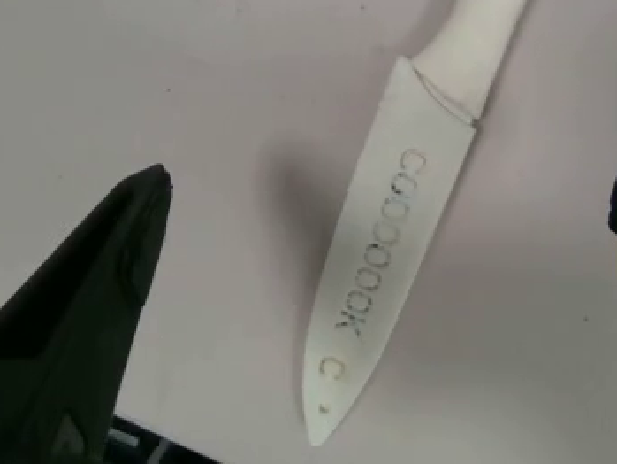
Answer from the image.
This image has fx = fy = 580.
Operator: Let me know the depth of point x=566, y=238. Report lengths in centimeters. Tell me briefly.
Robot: 16.7 cm.
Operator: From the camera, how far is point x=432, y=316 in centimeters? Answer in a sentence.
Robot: That's 17.7 cm.
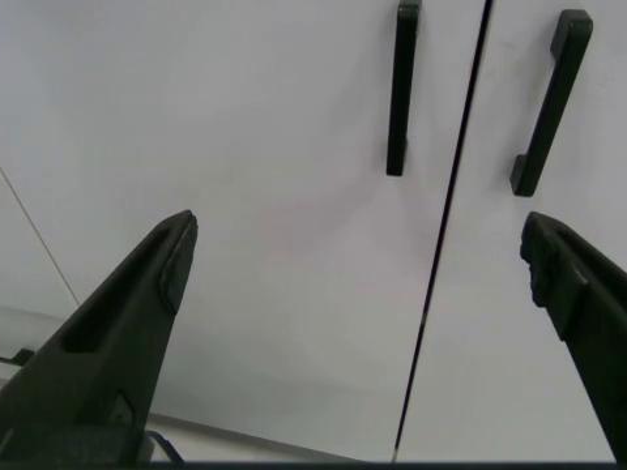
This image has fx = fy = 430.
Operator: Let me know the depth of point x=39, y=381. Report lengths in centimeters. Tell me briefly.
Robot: 6.9 cm.
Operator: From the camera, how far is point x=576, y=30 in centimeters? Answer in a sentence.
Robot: That's 17.2 cm.
